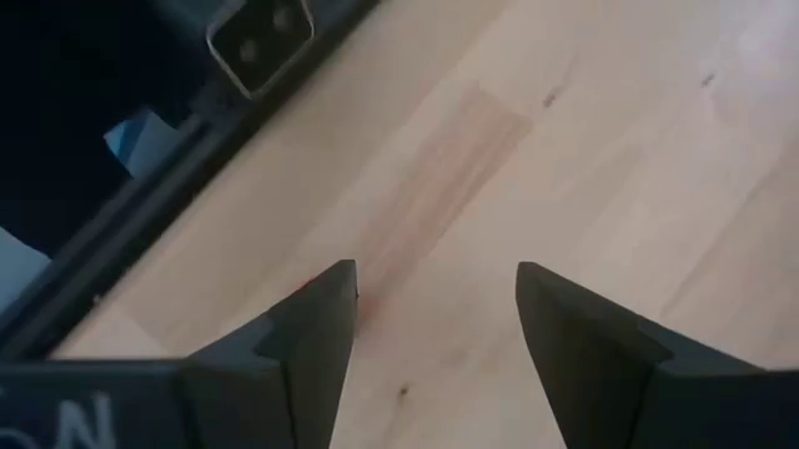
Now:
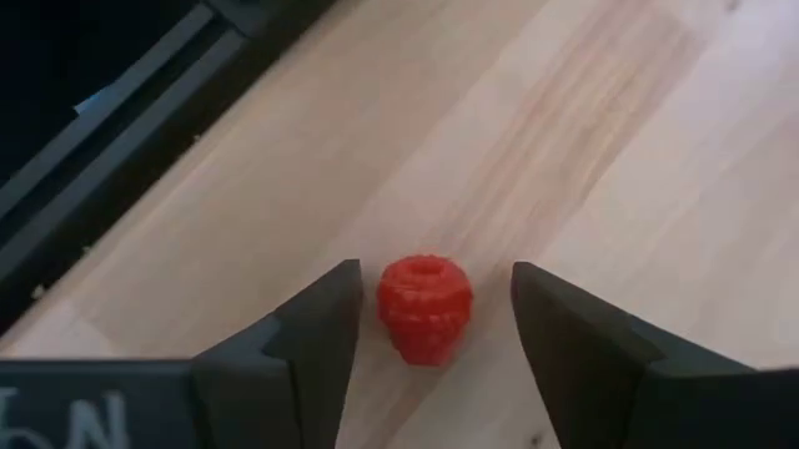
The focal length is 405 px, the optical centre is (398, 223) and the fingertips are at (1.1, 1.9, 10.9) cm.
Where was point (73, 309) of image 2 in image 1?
[118, 310]
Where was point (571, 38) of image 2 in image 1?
[437, 127]
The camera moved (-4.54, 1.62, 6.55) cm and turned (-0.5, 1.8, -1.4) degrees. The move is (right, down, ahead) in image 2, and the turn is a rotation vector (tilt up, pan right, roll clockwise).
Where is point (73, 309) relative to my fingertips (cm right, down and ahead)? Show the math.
In image 1: (118, 310)
Lens distortion: too large to triangulate
Depth ≈ 10.9 cm
Right of the camera ≈ -8.9 cm
Down from the camera ≈ 2.4 cm
Offset = (right, down, depth) − fingertips = (-8.9, 2.4, 10.9) − (1.1, 1.9, 10.9) = (-10.0, 0.5, 0.0) cm
If I closed now, would that point be between the fingertips? no
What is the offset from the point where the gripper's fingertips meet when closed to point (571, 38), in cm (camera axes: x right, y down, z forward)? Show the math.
In image 1: (437, 127)
Lens distortion: small
With the camera's turn undone = (437, 127) rotated by (0.5, -1.8, 1.4) degrees = (427, 124)
Parallax in x = 427 − 571 = -144 px
Pixels from centre = 427 − 398 = 29 px
Depth = (focal length × move right − pixels from centre × move ahead) ÷ parallax = (405 × (-4.54) − 29 × 6.55) ÷ (-144) = (-1838.7 − 189.95) ÷ (-144) = -2028.65 ÷ (-144) = 14.1 cm
Right of the camera = (x − centre x) × depth ÷ focal length = (571 − 398) × 14.1 ÷ 405 = 6.0 cm
Down from the camera = (y − centre y) × depth ÷ focal length = (38 − 223) × 14.1 ÷ 405 = -6.4 cm
Offset = (right, down, depth) − fingertips = (6.0, -6.4, 14.1) − (1.1, 1.9, 10.9) = (4.9, -8.3, 3.2) cm
If I closed now, would that point be between the fingertips? no
